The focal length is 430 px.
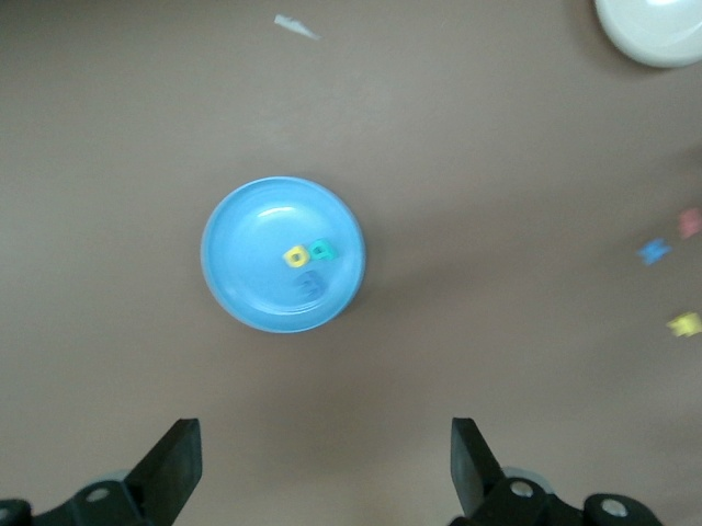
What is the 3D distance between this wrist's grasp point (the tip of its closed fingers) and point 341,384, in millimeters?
437

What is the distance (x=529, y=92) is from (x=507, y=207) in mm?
141

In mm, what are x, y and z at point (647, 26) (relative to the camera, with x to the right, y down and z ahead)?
(346, -285, 498)

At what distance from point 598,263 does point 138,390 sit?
0.648 meters

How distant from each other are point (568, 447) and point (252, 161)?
60.1 centimetres

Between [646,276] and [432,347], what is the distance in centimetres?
30.4

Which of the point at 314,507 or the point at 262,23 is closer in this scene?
the point at 262,23

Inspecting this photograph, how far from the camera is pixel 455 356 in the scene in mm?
585

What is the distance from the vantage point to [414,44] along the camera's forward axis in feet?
1.637

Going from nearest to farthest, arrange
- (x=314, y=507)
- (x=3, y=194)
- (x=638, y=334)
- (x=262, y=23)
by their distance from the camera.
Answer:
(x=262, y=23)
(x=3, y=194)
(x=638, y=334)
(x=314, y=507)

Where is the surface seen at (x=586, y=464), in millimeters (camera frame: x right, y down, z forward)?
(346, 293, 628)

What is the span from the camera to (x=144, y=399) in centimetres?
58.7

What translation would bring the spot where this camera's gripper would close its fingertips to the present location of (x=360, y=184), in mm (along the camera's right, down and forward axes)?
(18, -166, 368)

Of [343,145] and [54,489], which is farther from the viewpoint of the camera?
[54,489]

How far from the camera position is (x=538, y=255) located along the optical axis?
558mm

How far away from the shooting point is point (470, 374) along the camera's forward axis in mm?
591

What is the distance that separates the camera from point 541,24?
498 mm

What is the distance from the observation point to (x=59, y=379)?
0.577 m

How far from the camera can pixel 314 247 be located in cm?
53.6

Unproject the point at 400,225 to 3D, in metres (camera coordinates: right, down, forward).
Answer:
(0.059, -0.055, 0.545)

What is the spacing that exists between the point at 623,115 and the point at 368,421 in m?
0.521

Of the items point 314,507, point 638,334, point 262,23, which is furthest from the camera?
point 314,507

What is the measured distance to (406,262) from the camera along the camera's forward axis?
1.821 feet

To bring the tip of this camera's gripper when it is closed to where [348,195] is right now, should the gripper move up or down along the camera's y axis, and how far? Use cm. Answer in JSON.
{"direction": "up", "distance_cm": 15.3}

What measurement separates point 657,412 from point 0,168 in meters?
0.940

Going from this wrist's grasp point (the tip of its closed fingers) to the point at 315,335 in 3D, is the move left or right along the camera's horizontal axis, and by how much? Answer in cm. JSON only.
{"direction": "left", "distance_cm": 4.2}

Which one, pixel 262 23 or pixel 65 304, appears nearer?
pixel 262 23
